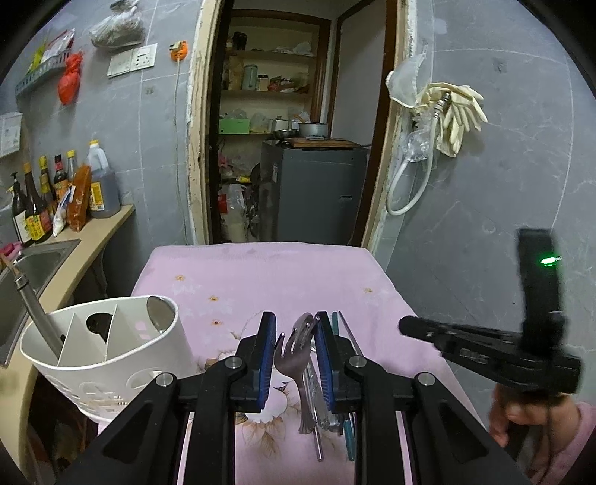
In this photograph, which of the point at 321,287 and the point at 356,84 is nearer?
the point at 321,287

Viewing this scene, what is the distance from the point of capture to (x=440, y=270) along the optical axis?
72.6 cm

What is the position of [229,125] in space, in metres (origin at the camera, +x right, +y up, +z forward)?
(-0.507, 1.049, 1.510)

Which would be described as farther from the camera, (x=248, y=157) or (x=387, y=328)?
(x=248, y=157)

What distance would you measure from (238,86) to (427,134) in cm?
159.1

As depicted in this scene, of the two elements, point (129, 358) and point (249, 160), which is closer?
point (129, 358)

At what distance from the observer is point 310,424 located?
7.60 inches

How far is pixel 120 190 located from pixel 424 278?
117.5 cm

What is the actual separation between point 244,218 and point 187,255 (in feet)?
4.37

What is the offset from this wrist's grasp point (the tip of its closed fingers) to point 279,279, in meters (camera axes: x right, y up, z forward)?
(-0.026, 0.001, 0.264)

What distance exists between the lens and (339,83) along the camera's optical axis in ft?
4.42

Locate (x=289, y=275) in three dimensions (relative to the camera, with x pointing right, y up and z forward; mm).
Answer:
(-9, -27, 408)

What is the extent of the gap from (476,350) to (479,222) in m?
0.66

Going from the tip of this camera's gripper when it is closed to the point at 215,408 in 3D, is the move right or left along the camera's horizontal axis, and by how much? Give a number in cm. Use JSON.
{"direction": "left", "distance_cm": 2.3}

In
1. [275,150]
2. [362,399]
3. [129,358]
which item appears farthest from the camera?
[275,150]

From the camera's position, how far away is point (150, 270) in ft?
1.16

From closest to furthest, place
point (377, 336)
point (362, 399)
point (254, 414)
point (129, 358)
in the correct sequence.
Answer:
1. point (362, 399)
2. point (129, 358)
3. point (254, 414)
4. point (377, 336)

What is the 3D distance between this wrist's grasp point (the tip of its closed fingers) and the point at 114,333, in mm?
155

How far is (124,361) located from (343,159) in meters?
1.23

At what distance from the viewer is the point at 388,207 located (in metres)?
0.76

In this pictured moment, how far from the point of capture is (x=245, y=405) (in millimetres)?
64

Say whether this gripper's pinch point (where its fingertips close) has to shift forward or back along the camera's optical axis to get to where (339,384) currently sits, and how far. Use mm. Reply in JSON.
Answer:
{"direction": "back", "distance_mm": 63}

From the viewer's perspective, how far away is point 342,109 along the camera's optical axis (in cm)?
138.5

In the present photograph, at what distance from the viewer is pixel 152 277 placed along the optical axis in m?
0.34

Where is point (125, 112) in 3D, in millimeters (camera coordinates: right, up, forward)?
(-524, 458, 451)

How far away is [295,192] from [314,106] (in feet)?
3.48

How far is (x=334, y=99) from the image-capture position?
4.841 feet
